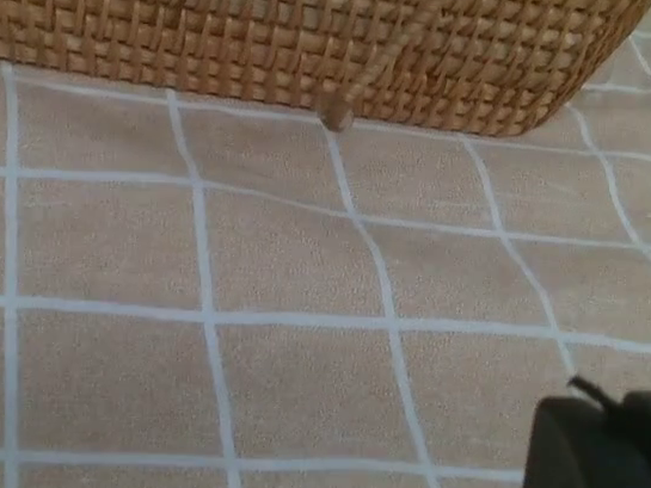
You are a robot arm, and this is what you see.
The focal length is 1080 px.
Question: For my depth test, please say which of point x=31, y=113 and point x=609, y=164 is the farther object.
Answer: point x=609, y=164

Question: Give me the direct distance from point x=252, y=343 to point x=609, y=164. [metres] Number only.
Answer: 0.161

Question: Of point x=203, y=387 and point x=643, y=430, which is a longer way from the camera?
Answer: point x=203, y=387

Question: camera to point x=252, y=343 distance pls
[metres] Number only.
Answer: 0.255

Question: the depth at point x=643, y=234? [metres] Number only.
Answer: 0.345

